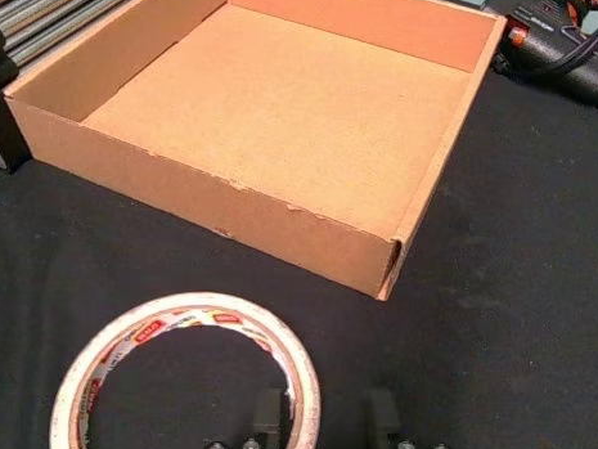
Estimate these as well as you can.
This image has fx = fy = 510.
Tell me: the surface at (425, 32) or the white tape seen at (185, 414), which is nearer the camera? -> It looks like the white tape seen at (185, 414) is nearer.
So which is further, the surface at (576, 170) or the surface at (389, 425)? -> The surface at (576, 170) is deeper.
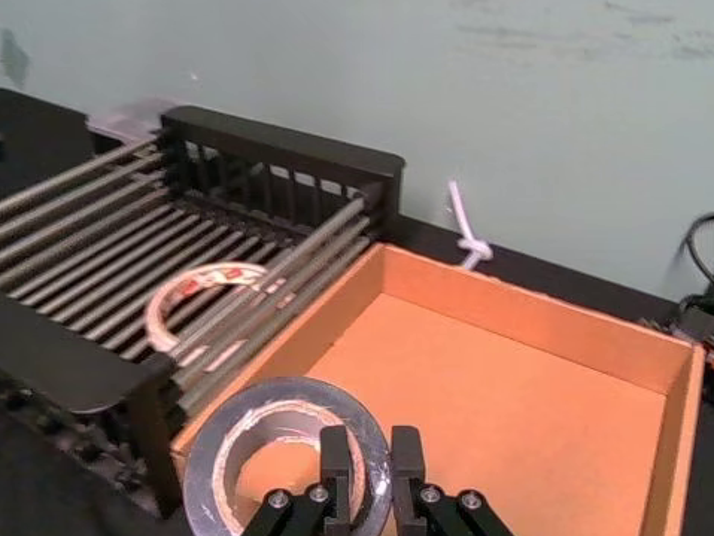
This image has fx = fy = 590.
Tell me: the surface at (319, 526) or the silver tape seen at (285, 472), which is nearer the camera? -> It looks like the surface at (319, 526) is nearer.
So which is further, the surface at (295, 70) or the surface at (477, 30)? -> The surface at (295, 70) is deeper.
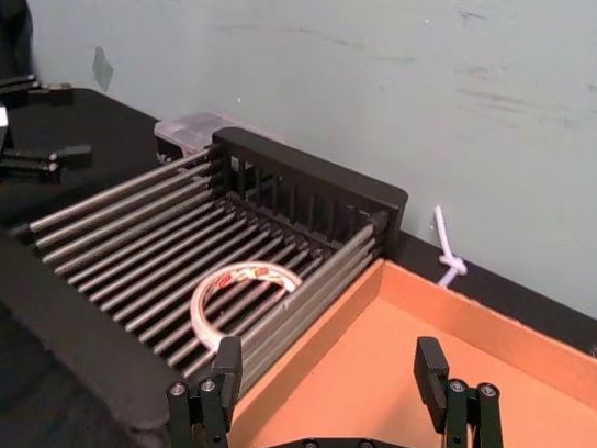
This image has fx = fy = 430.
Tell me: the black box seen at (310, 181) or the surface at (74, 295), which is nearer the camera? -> It looks like the surface at (74, 295) is nearer.
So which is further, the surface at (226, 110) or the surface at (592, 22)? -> The surface at (226, 110) is deeper.
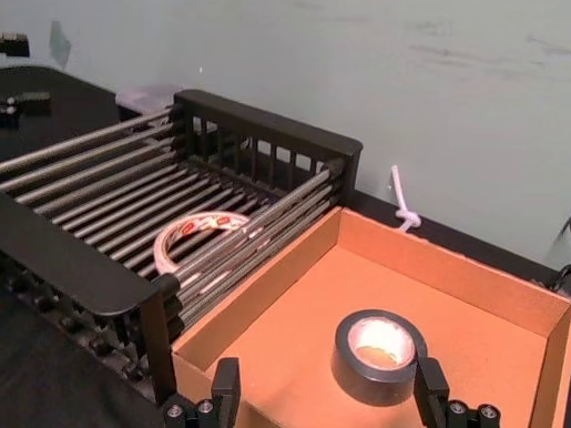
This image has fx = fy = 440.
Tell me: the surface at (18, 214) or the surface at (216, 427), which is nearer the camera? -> It looks like the surface at (216, 427) is nearer.
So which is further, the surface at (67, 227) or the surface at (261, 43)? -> The surface at (261, 43) is deeper.
